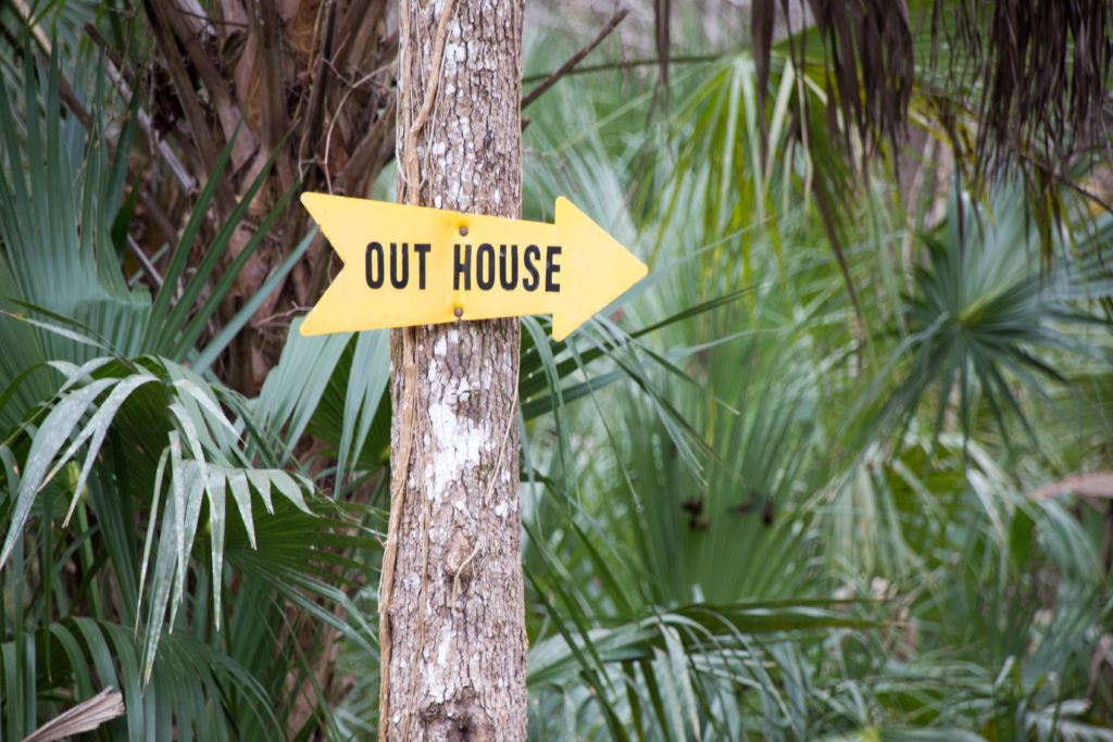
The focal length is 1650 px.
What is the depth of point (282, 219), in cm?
196.6
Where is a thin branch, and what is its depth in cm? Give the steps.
Pixel: (574, 59)
Edge pixels: (521, 108), (628, 10)
Apparent size = sqrt((628 - 521)**2 + (108 - 10)**2) = 145 px
Physical size ~ 17.0 cm
Depth = focal length * physical size / apparent size = 1650 * 17.0 / 145 = 193.4 cm
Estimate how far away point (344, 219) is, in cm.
135.6
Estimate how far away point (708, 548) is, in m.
2.563
